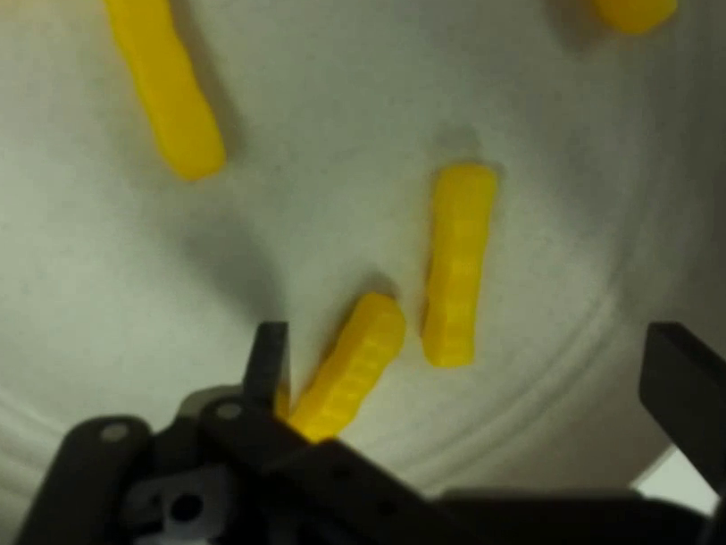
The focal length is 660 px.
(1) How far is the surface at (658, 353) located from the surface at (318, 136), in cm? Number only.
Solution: 9.3
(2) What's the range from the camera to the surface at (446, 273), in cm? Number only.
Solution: 16.0
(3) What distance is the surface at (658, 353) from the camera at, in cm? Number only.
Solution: 15.4
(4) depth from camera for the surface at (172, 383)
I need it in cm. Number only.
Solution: 16.8
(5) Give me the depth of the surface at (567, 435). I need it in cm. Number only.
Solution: 18.7
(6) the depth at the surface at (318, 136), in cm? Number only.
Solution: 15.1
